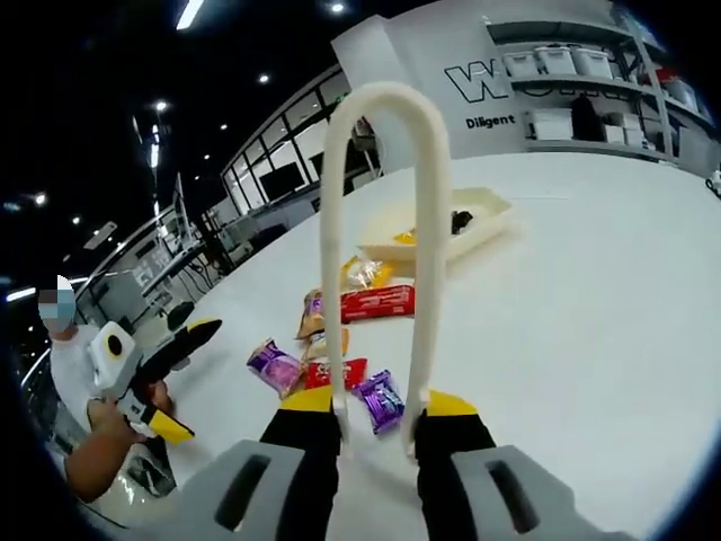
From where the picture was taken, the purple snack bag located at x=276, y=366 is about 0.18 m away.
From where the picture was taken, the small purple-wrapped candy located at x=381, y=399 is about 0.13 m away.
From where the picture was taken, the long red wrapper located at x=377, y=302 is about 0.21 m away.
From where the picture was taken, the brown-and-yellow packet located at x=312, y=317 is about 0.23 m away.
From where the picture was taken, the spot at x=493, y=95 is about 1.58 m away.
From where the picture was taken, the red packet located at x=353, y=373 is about 0.16 m away.
